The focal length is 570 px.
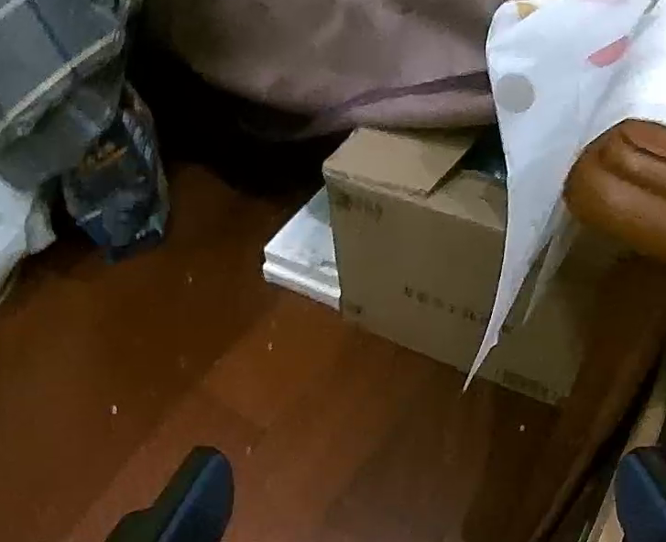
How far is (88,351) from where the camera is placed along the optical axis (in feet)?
2.434

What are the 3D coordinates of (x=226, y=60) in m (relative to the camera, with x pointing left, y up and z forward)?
(0.155, 0.291, 0.744)

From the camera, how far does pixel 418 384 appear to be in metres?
0.651

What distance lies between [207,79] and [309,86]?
0.682 feet

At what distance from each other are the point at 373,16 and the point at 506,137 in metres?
0.261

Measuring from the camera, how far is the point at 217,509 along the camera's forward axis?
103 millimetres

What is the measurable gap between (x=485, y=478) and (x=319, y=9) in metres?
0.559

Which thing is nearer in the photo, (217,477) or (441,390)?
(217,477)

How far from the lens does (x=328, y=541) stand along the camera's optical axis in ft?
1.743

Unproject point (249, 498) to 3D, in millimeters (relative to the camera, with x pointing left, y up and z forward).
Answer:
(96, -242, 574)

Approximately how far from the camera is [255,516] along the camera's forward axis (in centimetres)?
55.8

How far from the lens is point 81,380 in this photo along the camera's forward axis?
70.9cm

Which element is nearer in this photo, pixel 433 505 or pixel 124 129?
pixel 433 505

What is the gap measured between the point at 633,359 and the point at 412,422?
0.425 m

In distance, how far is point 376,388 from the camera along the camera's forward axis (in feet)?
2.144

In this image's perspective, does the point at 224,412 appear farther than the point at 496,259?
Yes

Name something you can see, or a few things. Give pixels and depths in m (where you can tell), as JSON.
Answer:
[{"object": "cardboard box", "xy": [427, 247], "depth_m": 0.546}, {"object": "dotted cloth", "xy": [610, 62]}]

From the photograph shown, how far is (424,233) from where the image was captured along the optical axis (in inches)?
21.06
